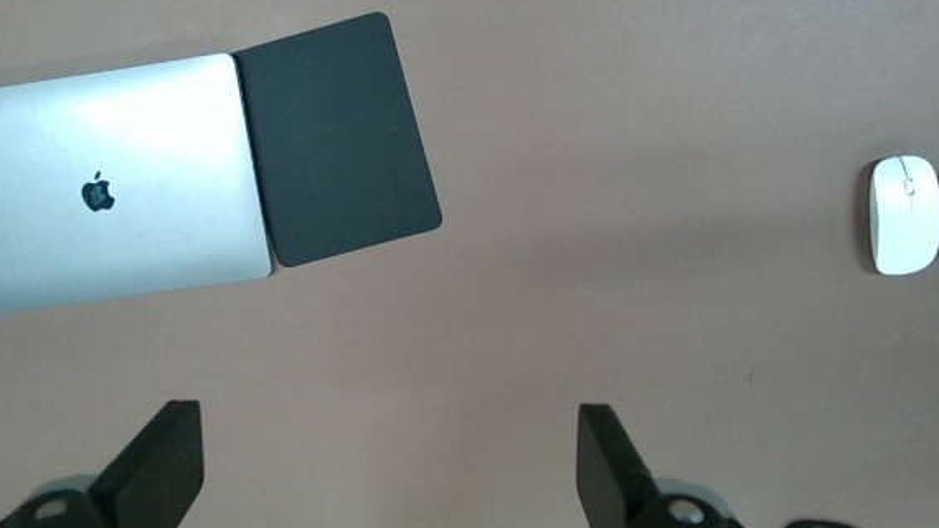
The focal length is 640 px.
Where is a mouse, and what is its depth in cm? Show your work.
Position in the image: (903, 216)
Endpoints: (905, 155), (905, 274)
Size in the image = 274 - 155 = 119 px
Real size: about 11.2 cm
Distance from the camera = focal length * real size / size in the image = 640 * 11.2 / 119 = 60.2 cm
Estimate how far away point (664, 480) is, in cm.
63.8
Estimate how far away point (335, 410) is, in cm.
63.1
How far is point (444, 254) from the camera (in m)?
0.61
